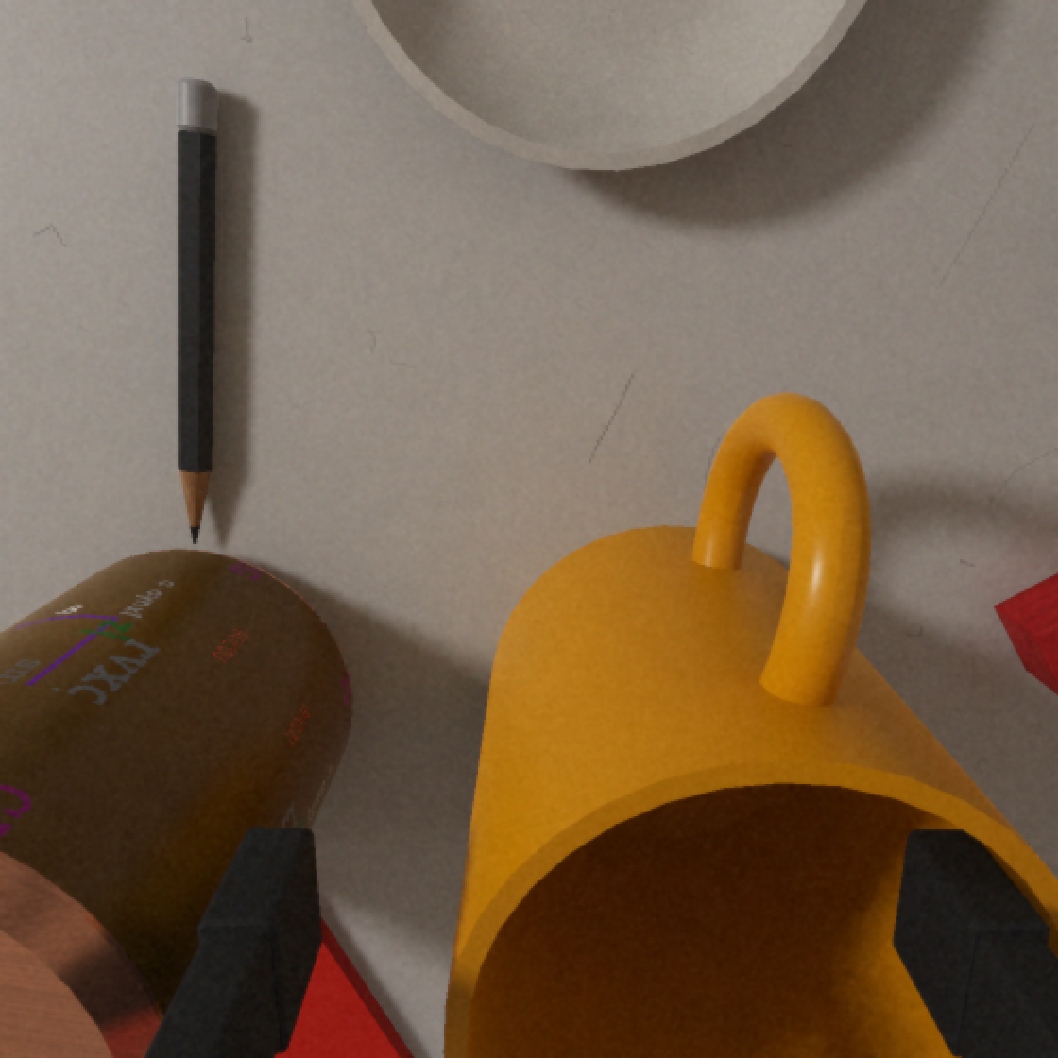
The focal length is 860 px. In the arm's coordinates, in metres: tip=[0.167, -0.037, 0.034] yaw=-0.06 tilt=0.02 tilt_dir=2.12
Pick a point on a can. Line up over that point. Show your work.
Can: pixel (146, 781)
Where the gripper would land: (582, 643)
Error right in the image ≈ -0.065 m
Error up in the image ≈ 0.011 m (as if seen from straight overhead; perspective puts the point's pixel below the landing spot)
Image right, in the arm's axes = (cos(yaw), sin(yaw)) = (cos(-0.06), sin(-0.06)) = (0.998, -0.060)
Image up, in the arm's axes = (-sin(yaw), cos(yaw)) = (0.060, 0.998)
Move = error right * image right + error up * image up = -0.065 * (0.998, -0.060) + 0.011 * (0.060, 0.998) = (-0.064, 0.015) m
Target = tip + move = (0.167, -0.037) + (-0.064, 0.015) = (0.103, -0.022) m
Length of the move = sqrt((-0.064)^2 + 0.015^2) = 0.066 m
Lined up to begin with (within 0.02 m)? 0.066 >= 0.02, so no
